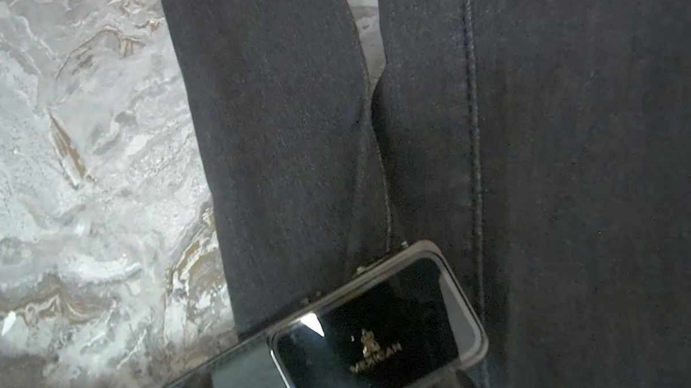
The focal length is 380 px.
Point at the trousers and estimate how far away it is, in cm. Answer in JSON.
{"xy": [564, 138], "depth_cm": 14.1}
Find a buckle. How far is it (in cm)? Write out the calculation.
Location: (372, 345)
Edges: (287, 386), (463, 293)
Size in the image = sqrt((463 - 287)**2 + (386 - 293)**2) = 199 px
Real size ~ 6.9 cm
Depth = focal length * real size / size in the image = 380 * 6.9 / 199 = 13.2 cm
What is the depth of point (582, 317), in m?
0.134
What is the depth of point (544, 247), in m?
0.139
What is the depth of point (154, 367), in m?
0.190
